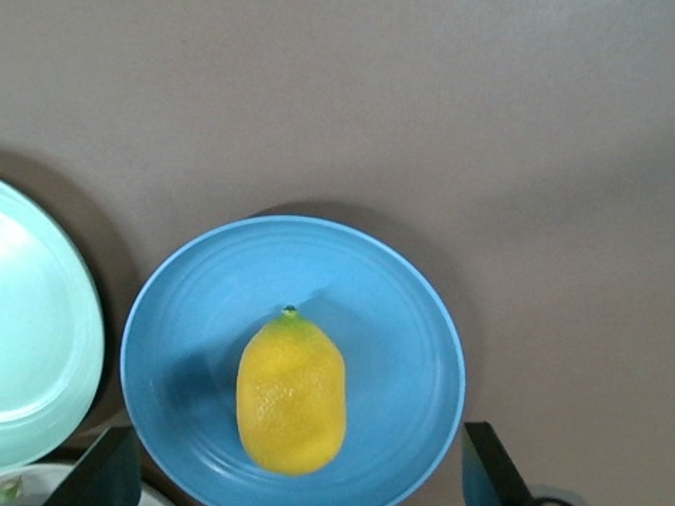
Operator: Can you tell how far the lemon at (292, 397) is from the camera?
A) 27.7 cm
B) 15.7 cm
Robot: A) 27.7 cm
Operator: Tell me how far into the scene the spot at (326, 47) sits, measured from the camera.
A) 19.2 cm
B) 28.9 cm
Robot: B) 28.9 cm
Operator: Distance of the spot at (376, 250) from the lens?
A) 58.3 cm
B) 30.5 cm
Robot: B) 30.5 cm
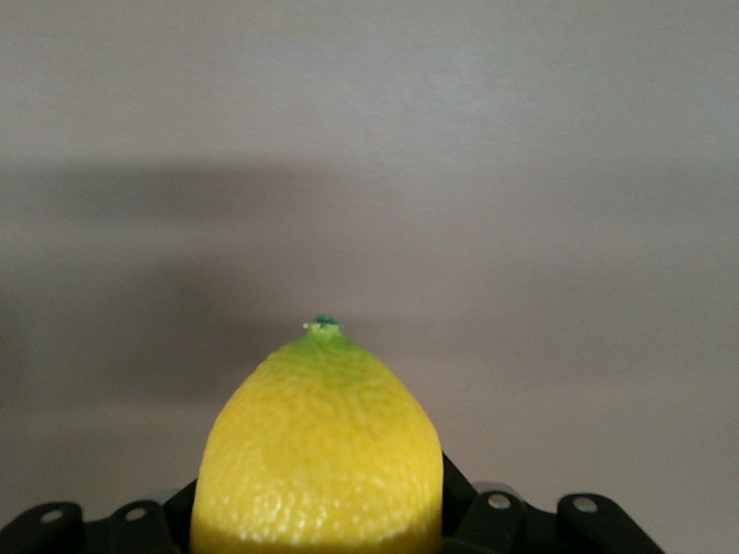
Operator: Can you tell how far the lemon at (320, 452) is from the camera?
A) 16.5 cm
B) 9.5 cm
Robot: B) 9.5 cm
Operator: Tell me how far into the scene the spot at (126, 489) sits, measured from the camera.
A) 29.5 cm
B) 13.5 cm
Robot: A) 29.5 cm
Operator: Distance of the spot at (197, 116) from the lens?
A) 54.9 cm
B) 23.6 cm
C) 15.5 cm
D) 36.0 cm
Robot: B) 23.6 cm
